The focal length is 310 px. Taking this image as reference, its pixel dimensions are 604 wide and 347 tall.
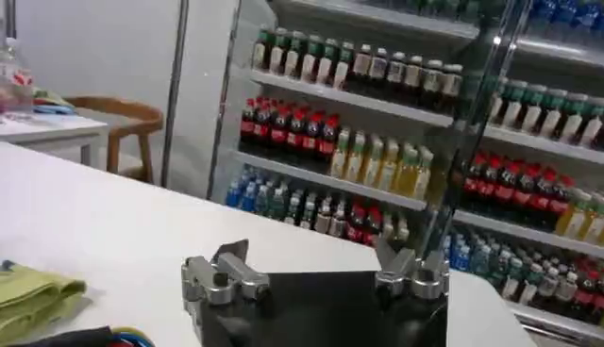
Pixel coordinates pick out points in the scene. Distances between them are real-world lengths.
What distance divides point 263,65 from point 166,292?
3.752ft

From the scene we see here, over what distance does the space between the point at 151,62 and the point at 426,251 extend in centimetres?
196.4

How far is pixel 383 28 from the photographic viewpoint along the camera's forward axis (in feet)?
4.525

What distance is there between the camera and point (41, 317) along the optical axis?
0.317m

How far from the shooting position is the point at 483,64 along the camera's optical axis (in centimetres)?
108.0

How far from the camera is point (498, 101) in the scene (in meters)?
1.231

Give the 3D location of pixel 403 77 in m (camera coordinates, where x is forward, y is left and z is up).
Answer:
(1.251, -0.393, 0.410)

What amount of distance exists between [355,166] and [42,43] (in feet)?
7.670

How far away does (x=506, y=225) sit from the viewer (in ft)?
4.153

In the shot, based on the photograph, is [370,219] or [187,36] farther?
[187,36]

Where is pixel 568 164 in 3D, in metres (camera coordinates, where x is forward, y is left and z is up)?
(1.497, -1.275, 0.074)

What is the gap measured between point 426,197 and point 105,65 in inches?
85.62

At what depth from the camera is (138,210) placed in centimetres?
57.2

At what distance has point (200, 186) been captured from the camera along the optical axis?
2148 millimetres

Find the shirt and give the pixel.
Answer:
(33, 298)

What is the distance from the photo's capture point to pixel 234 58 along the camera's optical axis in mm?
1244

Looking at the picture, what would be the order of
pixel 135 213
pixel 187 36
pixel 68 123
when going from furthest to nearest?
pixel 187 36
pixel 68 123
pixel 135 213

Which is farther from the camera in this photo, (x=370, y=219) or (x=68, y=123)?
(x=370, y=219)
